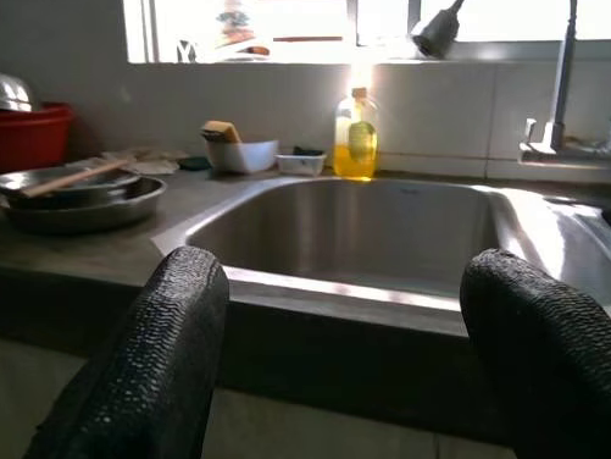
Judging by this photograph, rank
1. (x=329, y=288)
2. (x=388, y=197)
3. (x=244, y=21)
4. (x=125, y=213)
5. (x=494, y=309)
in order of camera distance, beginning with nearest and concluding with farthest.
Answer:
1. (x=494, y=309)
2. (x=329, y=288)
3. (x=125, y=213)
4. (x=388, y=197)
5. (x=244, y=21)

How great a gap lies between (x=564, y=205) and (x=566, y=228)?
6.1 centimetres

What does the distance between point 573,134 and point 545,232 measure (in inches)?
8.15

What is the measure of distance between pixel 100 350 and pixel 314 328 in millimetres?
296

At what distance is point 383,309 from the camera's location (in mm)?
361

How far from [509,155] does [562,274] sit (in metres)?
0.26

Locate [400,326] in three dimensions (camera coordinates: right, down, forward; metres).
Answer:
(0.064, 0.065, 0.336)

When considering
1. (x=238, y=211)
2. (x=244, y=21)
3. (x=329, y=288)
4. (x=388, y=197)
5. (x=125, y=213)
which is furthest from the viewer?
(x=244, y=21)

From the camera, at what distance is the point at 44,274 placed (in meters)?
0.42

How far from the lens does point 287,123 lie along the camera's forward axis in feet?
2.95

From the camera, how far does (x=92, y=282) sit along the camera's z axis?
16.08 inches

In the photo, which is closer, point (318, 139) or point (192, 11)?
point (318, 139)

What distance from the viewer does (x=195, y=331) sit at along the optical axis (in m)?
0.08

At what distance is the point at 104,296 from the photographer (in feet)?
1.34

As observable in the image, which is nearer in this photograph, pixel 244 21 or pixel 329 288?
pixel 329 288

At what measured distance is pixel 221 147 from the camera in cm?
81.7

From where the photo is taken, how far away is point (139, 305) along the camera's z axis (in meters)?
0.07

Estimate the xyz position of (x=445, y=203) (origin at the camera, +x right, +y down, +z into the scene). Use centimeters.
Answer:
(22.4, -4.2, 79.2)

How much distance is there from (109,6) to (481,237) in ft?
2.63

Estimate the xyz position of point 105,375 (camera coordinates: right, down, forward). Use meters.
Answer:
(-0.025, 0.018, 0.061)

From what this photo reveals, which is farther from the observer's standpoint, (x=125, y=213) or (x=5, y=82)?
(x=5, y=82)

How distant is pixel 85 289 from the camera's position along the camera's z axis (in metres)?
0.41

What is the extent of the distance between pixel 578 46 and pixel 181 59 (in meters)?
0.79
